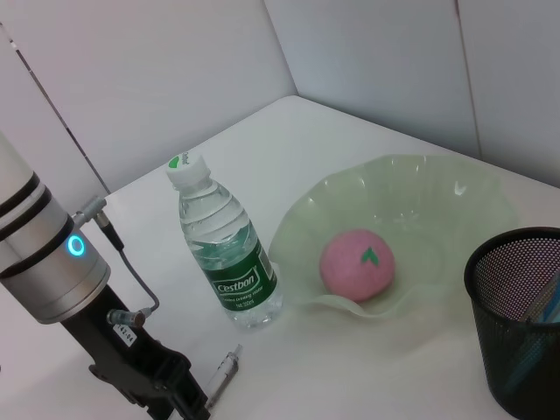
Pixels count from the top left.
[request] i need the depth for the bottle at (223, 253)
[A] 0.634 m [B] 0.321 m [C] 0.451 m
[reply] [C]
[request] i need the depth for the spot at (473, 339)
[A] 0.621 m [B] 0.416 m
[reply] [B]
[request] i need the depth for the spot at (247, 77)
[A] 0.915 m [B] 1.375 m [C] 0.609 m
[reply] [A]
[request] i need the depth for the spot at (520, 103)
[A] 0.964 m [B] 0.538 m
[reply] [B]
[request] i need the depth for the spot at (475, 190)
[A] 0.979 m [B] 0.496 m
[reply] [B]
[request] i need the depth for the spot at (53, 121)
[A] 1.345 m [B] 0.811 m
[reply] [B]
